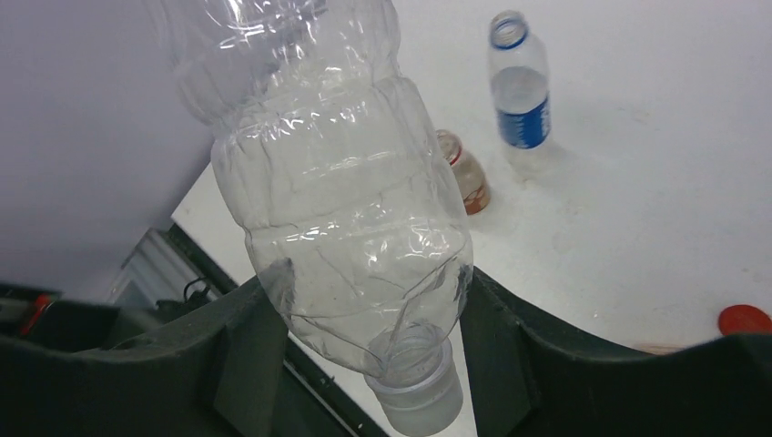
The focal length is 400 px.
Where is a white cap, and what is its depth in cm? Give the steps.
Location: (421, 405)
Edge pixels: (385, 412), (457, 377)
Size in pixels = sqrt((457 - 385)^2 + (412 - 377)^2) = 80 px
Physical size ≈ 2.8 cm
Distance = focal length * physical size / size in pixels = 400 * 2.8 / 80 = 14.0 cm
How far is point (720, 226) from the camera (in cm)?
41.4
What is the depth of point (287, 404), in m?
0.522
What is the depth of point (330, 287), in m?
0.104
